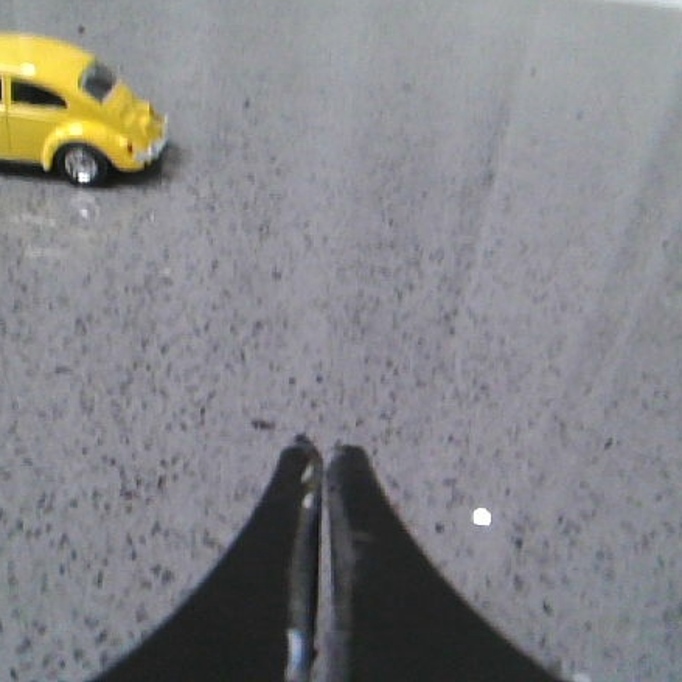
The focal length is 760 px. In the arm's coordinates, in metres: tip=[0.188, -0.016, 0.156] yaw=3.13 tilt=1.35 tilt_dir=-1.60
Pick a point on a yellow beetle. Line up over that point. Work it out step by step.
Yellow beetle: at (19, 98)
Going straight down, the gripper lands at: (310, 670)
Offset right in the image ≈ -0.104 m
Offset up in the image ≈ 0.181 m
Image right, in the arm's axes = (cos(yaw), sin(yaw)) = (cos(3.13), sin(3.13)) = (-1.000, 0.012)
Image up, in the arm's axes = (-sin(yaw), cos(yaw)) = (-0.012, -1.000)
Move = offset right · image right + offset up · image up = -0.104 · (-1.000, 0.012) + 0.181 · (-0.012, -1.000) = (0.102, -0.182) m
Goal = tip + move = (0.188, -0.016) + (0.102, -0.182) = (0.290, -0.198) m
Distance to move = √(0.102² + (-0.182)²) = 0.209 m
Lined up before the move (within 0.02 m)? 0.209 ≥ 0.02, so no
